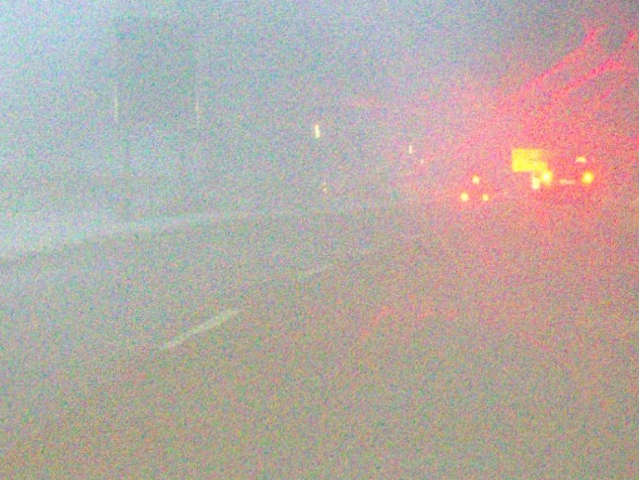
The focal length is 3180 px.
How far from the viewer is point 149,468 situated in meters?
13.1

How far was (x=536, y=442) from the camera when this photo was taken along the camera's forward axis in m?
14.0

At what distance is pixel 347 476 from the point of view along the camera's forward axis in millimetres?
12674

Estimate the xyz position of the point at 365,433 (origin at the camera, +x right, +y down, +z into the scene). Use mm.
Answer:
(203, 850, 14148)

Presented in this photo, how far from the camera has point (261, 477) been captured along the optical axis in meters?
12.5

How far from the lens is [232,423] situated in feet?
48.2

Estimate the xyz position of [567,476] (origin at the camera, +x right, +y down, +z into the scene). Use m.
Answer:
(0.97, 0.91, 12.42)

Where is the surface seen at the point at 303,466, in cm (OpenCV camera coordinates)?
(-7, 91, 1298)

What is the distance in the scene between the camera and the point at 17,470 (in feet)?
42.4

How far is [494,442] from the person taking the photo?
541 inches

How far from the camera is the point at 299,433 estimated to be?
1436cm

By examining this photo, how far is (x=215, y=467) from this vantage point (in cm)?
1309
